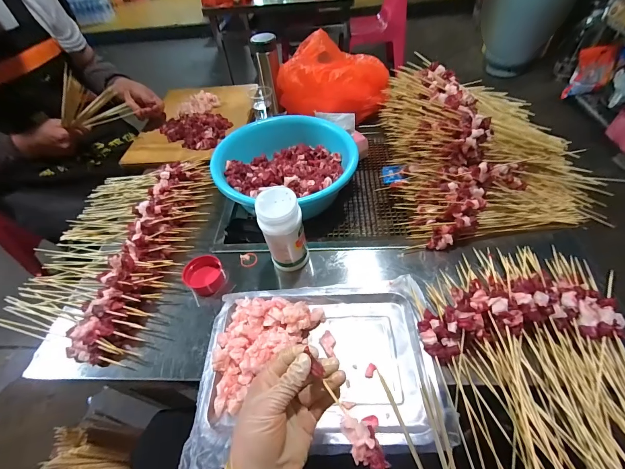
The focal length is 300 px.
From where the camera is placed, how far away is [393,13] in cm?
189.5

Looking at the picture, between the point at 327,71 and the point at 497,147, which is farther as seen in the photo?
the point at 327,71

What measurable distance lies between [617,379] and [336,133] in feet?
1.925

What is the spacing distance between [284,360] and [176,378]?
23.0 cm

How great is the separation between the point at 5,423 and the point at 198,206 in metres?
0.974

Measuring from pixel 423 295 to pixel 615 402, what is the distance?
0.811ft

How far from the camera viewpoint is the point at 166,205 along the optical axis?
23.91 inches

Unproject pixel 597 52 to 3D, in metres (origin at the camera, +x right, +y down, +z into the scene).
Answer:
(1.472, -0.941, 1.530)

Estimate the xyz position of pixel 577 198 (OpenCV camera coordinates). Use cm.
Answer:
(51.5, -6.9, 57.4)

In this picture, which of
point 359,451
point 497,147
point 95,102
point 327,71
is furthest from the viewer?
point 95,102

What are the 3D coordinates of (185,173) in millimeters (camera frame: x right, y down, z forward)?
(-286, -136, 667)

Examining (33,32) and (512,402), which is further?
(33,32)

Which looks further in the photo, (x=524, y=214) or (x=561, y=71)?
(x=561, y=71)

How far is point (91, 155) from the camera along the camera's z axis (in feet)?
2.723

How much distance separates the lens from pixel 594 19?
163.8 centimetres

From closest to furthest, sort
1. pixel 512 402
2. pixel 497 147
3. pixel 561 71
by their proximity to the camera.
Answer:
pixel 512 402, pixel 497 147, pixel 561 71

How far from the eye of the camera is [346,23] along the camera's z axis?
1.834 metres

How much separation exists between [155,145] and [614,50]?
2.148 m

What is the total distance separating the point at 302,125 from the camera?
698 millimetres

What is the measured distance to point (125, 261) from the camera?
510 millimetres

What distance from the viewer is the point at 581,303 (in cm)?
39.4

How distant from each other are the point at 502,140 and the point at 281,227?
44.1 cm

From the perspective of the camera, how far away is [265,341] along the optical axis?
1.406ft
